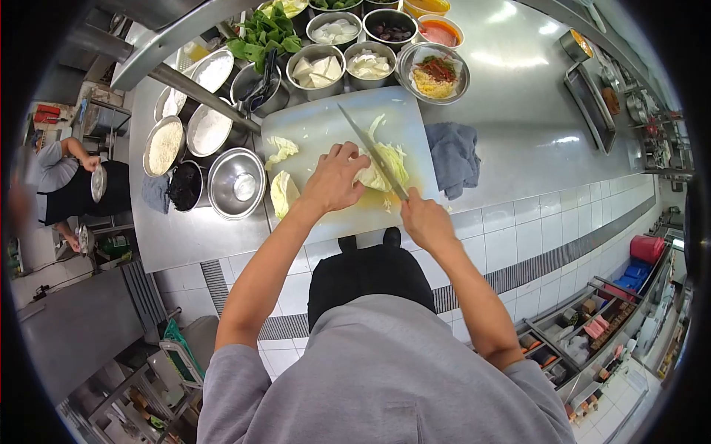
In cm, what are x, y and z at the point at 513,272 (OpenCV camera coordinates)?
(127.2, 32.0, 147.5)

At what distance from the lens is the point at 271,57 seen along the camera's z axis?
1.170 feet

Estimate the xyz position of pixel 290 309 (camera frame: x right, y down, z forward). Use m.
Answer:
(-0.457, 0.549, 1.503)

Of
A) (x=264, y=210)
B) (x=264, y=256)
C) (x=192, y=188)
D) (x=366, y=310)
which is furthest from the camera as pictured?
(x=264, y=210)

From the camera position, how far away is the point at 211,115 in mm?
474

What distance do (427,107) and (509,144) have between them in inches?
10.57

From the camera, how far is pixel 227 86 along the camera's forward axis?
445 mm

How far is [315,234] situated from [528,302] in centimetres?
191.6

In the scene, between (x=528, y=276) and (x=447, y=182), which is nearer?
(x=447, y=182)

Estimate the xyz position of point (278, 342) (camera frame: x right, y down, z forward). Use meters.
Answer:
(-0.580, 0.846, 1.521)

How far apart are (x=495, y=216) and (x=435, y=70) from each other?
4.193ft

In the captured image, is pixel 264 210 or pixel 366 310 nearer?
pixel 366 310

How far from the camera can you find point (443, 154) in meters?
0.505

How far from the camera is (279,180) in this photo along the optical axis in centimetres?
46.6

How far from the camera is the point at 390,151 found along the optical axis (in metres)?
0.475

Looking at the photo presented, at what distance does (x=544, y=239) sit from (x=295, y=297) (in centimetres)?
203.8

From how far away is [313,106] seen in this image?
48.7cm

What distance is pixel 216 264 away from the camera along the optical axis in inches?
59.45

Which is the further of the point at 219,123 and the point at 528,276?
the point at 528,276

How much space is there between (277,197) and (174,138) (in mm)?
351

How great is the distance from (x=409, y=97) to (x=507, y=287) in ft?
5.642

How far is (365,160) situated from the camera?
40.4cm

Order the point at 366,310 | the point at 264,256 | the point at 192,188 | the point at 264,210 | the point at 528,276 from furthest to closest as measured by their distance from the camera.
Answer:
1. the point at 528,276
2. the point at 264,210
3. the point at 192,188
4. the point at 366,310
5. the point at 264,256
